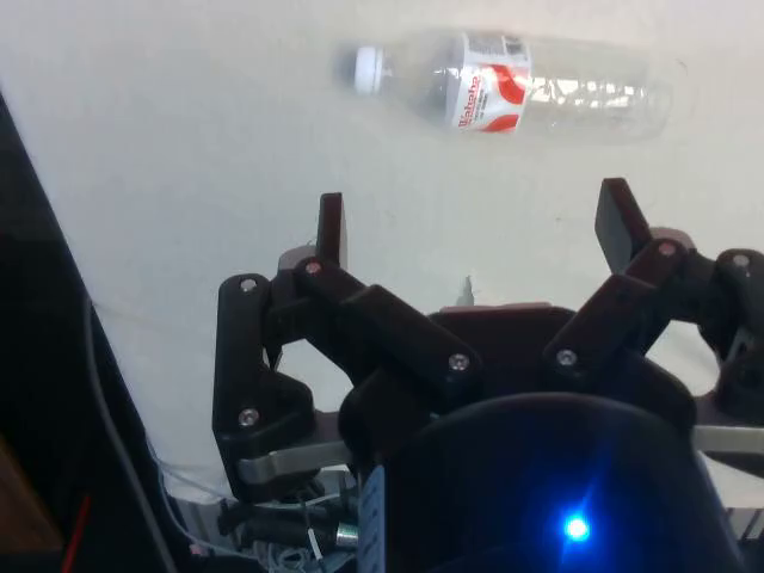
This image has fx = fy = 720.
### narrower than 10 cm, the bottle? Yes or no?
Yes.

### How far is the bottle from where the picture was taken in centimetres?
50.6

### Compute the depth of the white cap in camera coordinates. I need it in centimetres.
51.5

